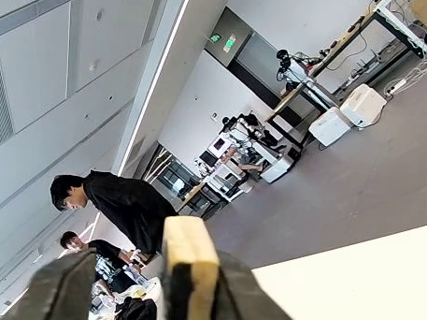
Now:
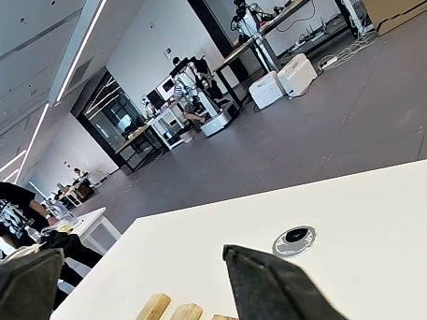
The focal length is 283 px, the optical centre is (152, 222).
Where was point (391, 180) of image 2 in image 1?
out of view
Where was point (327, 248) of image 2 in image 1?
out of view
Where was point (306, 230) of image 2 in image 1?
out of view
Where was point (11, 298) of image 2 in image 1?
on the gripper
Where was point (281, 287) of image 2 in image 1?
on the gripper
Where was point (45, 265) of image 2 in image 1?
on the gripper
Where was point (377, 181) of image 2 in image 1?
out of view
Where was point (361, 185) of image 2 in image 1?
out of view
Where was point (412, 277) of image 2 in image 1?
out of view
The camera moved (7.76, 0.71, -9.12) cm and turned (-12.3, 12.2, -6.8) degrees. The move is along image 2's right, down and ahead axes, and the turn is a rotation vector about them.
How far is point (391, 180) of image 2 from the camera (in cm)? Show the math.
In image 1: out of view, so can't triangulate
Depth ≈ 33.0 cm
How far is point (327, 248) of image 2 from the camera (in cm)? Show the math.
In image 1: out of view, so can't triangulate
Depth ≈ 32.4 cm
